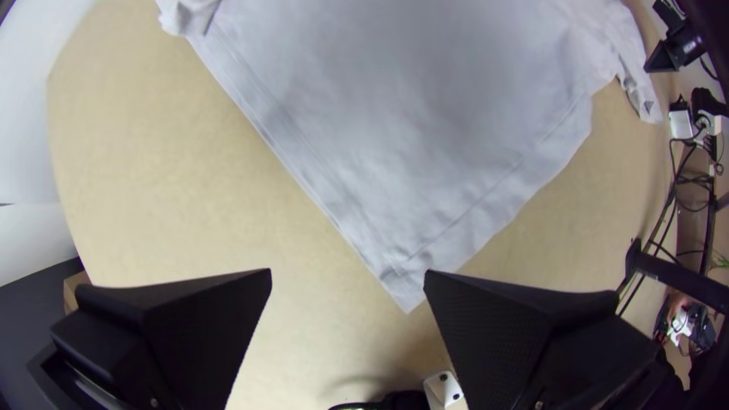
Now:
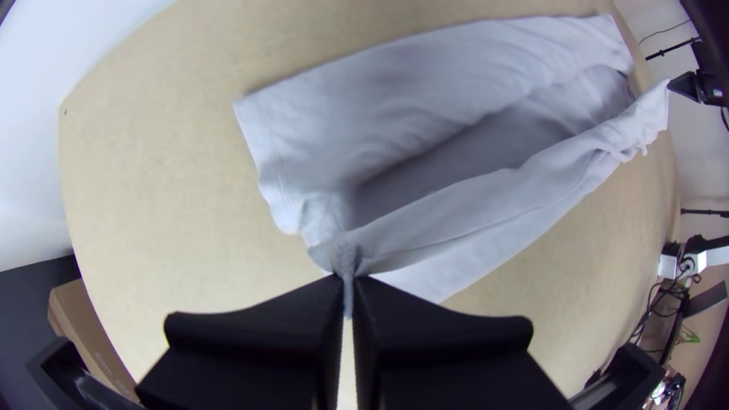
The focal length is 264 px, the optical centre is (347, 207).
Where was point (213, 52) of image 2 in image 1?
out of view
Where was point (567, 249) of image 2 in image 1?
[506, 29]
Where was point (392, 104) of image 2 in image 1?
out of view
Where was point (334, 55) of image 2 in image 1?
out of view
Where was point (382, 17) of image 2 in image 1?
out of view
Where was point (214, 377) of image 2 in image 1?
on the gripper
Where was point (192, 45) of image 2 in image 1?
out of view
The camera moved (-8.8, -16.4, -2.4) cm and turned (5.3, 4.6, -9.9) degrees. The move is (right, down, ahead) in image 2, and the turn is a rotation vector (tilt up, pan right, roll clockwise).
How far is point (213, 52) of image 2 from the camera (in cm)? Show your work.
Match in image 1: out of view, so can't triangulate
Depth by eye ≈ 18.4 cm
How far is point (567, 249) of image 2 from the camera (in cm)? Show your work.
Match in image 1: (506, 29)
Lens distortion: too large to triangulate
Depth by eye ≈ 20.9 cm
